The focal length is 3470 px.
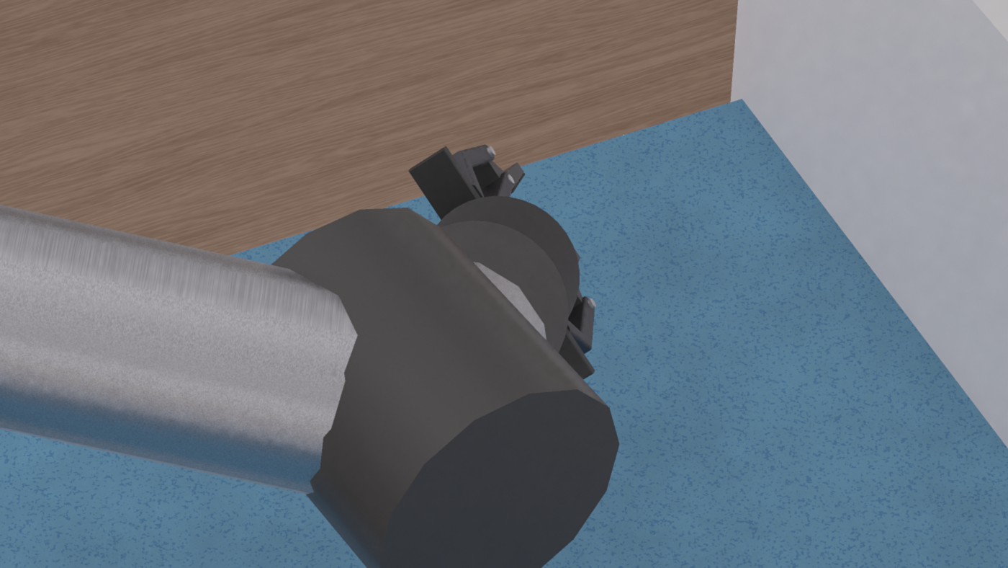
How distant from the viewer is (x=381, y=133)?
3002mm

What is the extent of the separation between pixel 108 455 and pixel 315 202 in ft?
4.214

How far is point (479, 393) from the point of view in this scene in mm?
1215

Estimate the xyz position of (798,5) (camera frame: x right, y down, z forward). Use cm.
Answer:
(14.9, -14.0, 174.9)

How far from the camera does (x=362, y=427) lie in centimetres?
122.7

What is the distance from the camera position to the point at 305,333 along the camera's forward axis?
1238 millimetres

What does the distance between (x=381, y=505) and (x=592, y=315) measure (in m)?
0.324

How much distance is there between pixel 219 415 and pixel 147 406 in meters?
0.026

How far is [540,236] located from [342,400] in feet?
0.705

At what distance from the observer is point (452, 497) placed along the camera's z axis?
1.227 metres

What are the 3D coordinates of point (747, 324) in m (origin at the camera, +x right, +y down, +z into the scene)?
(0.122, 0.020, 1.732)

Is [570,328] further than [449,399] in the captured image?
Yes

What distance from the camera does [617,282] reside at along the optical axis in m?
1.752

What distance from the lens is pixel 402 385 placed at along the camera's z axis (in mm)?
1224

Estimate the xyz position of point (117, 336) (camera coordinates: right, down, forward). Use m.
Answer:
(-0.136, 0.019, 1.223)

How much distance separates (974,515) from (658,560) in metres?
0.153

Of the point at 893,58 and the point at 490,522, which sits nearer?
the point at 490,522

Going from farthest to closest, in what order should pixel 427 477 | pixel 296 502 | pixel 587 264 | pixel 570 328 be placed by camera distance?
1. pixel 587 264
2. pixel 296 502
3. pixel 570 328
4. pixel 427 477

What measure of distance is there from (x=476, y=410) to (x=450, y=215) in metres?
0.255

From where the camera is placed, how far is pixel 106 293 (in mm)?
1226

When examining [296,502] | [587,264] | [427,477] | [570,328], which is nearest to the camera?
[427,477]

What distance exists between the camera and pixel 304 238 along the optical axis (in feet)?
4.171

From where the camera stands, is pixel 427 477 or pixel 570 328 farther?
pixel 570 328
